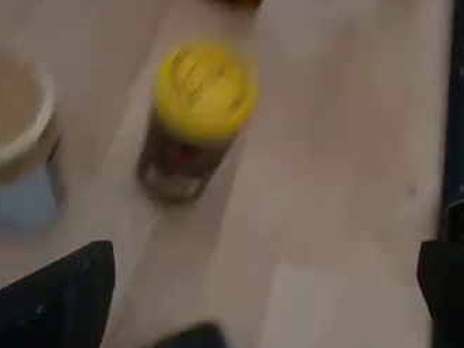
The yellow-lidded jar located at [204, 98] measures 4.1 cm across.
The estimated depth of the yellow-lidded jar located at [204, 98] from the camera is 20.4 cm.
